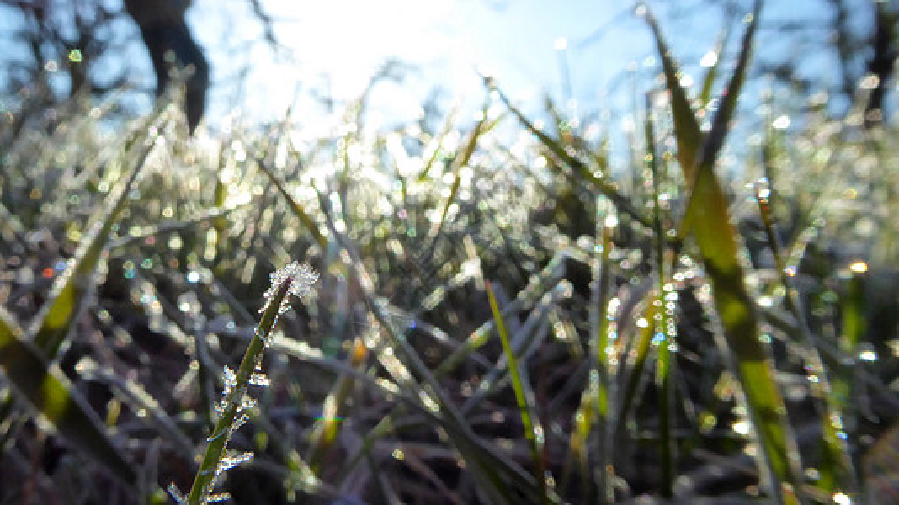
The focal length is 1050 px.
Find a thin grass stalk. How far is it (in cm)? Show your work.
Pixel: (660, 317)
Endpoints: (647, 95), (670, 495)
Size in pixels = √((670 - 647)² + (495 - 95)²) = 401 px
Real size ≈ 5.8 cm
Depth = focal length × real size / size in pixels = 1050 × 5.8 / 401 = 15.2 cm
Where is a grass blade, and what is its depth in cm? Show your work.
Pixel: (81, 270)
Endpoints: (39, 349), (148, 142)
Size in pixels = √((148 - 39)² + (349 - 142)²) = 234 px
Real size ≈ 3.6 cm
Depth = focal length × real size / size in pixels = 1050 × 3.6 / 234 = 16.2 cm
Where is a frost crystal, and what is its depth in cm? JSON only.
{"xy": [295, 281], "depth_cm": 10.4}
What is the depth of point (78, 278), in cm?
16.3
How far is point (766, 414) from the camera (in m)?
0.13
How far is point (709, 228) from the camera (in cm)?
13.9
